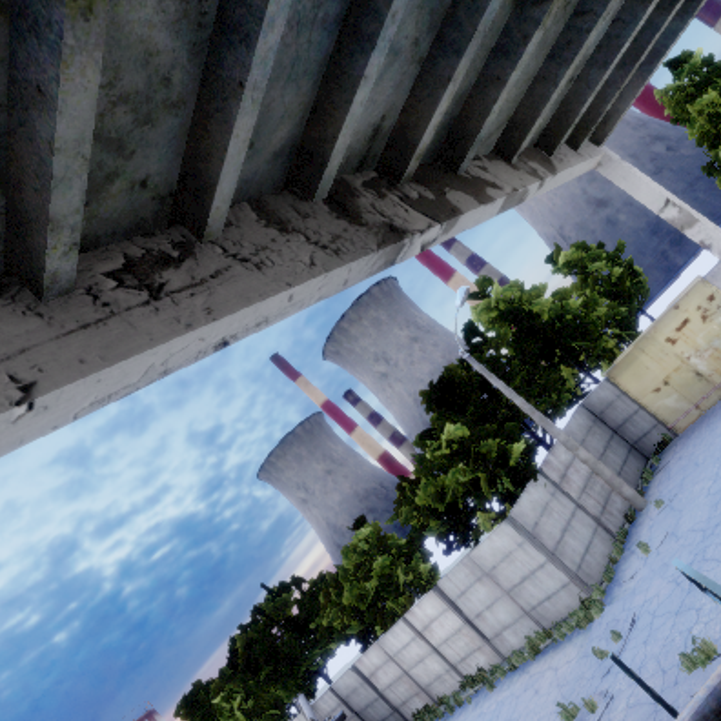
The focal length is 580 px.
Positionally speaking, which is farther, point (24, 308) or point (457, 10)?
point (457, 10)

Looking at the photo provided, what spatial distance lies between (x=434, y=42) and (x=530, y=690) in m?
19.1

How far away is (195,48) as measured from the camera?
2865mm

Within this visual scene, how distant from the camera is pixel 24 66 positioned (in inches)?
85.8

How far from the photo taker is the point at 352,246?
415cm

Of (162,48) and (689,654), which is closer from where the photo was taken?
(162,48)

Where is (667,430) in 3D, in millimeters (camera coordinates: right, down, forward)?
(13026, 2915, 23642)

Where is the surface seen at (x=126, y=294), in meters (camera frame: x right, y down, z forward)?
(-1.16, -0.34, 3.04)

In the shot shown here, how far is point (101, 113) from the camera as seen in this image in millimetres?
2705

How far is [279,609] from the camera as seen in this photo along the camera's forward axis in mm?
39070

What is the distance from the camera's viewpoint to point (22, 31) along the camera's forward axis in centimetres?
211

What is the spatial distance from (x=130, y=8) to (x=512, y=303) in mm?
30043

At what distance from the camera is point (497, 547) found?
2018cm

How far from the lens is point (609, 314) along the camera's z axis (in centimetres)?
3322

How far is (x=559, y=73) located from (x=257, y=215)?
4.09 metres

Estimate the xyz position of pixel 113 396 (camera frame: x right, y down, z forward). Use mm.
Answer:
(-1159, 160, 2912)

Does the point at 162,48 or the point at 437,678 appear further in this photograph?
the point at 437,678

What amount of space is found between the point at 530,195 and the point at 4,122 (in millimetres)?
5833

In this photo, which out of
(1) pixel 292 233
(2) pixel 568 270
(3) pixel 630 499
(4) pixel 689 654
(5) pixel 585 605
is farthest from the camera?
(2) pixel 568 270

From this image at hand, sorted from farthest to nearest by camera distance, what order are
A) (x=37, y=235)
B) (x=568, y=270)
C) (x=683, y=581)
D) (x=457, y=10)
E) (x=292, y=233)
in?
(x=568, y=270)
(x=683, y=581)
(x=457, y=10)
(x=292, y=233)
(x=37, y=235)

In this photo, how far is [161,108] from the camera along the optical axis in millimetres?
2961

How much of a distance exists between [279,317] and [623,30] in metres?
5.86

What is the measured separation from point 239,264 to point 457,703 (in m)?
24.3
